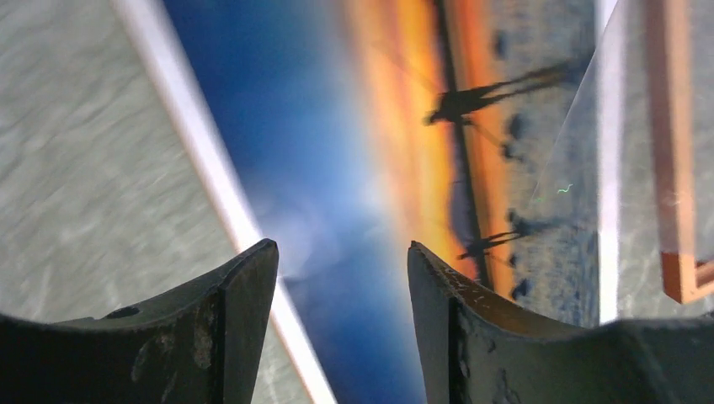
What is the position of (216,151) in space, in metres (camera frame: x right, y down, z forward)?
(-0.092, -0.034, 0.239)

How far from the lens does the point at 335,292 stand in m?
0.294

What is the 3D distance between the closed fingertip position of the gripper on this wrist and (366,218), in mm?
124

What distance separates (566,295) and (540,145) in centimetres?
15.3

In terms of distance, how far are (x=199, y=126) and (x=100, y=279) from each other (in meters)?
0.137

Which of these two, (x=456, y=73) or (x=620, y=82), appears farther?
(x=620, y=82)

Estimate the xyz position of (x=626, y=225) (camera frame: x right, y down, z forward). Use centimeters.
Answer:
(24.0, 1.9, 31.9)

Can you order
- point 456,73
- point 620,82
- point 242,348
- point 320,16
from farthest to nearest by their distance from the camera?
1. point 620,82
2. point 456,73
3. point 320,16
4. point 242,348

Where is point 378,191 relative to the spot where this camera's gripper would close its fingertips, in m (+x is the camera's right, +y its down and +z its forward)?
(0.023, -0.027, 0.117)

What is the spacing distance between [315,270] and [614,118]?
26.0 centimetres

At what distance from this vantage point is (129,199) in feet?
0.797

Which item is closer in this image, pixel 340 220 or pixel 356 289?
pixel 340 220

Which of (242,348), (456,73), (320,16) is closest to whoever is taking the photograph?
(242,348)

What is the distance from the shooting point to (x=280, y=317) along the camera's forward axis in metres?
0.294

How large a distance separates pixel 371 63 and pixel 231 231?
5.95 inches

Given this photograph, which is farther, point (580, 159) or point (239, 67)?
point (580, 159)

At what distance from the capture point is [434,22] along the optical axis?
0.229 meters

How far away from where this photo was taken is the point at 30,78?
0.208 meters

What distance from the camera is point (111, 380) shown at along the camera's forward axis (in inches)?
2.11

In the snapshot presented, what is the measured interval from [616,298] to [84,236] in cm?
45.7

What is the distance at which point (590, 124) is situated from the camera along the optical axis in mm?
276

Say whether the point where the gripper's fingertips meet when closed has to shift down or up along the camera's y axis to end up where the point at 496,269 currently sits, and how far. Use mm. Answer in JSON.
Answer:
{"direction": "down", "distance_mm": 39}

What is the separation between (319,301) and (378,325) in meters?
0.058

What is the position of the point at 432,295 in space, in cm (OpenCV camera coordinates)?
(2.1, 2.6, 10.1)

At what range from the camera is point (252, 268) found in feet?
0.369

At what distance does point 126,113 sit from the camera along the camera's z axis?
0.223 m

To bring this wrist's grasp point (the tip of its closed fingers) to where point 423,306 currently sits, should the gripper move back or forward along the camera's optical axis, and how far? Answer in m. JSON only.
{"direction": "back", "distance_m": 0.035}
